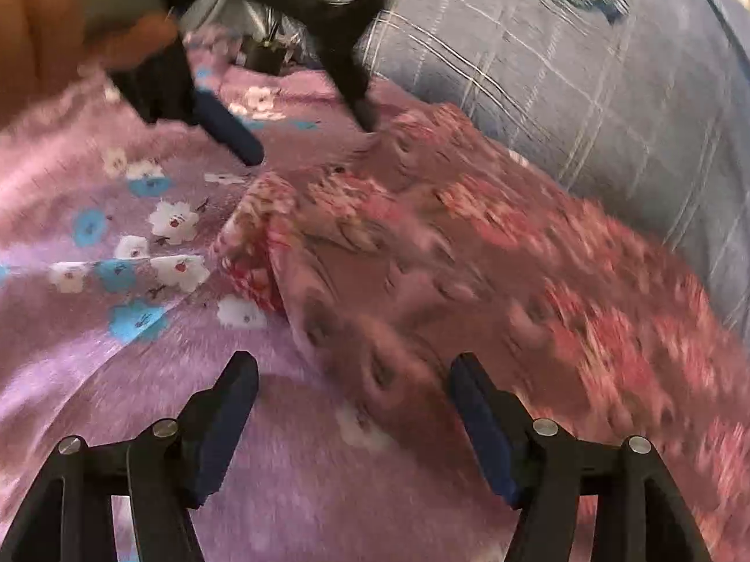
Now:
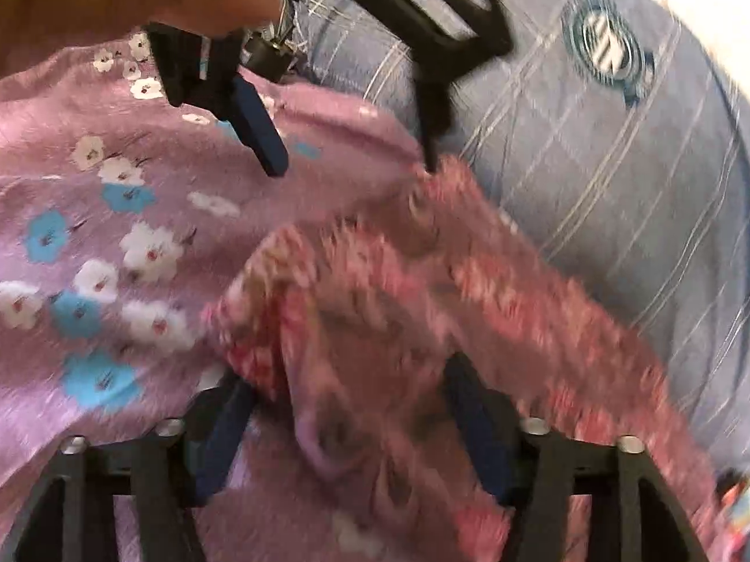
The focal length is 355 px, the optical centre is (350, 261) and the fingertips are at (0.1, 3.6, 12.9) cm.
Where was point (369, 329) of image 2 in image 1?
[355, 247]
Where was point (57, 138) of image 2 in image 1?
[86, 157]
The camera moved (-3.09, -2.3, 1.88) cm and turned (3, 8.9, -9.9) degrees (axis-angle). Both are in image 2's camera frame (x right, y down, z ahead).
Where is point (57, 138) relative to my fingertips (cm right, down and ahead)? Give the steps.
In image 1: (86, 157)
Lens distortion: too large to triangulate
Estimated depth ≈ 11.9 cm
Right of the camera ≈ -14.1 cm
Down from the camera ≈ -5.9 cm
Offset = (right, down, depth) - fingertips = (-14.1, -5.9, 11.9) - (0.1, 3.6, 12.9) = (-14.2, -9.5, -1.0) cm
Would closing now pinch that exact spot? no
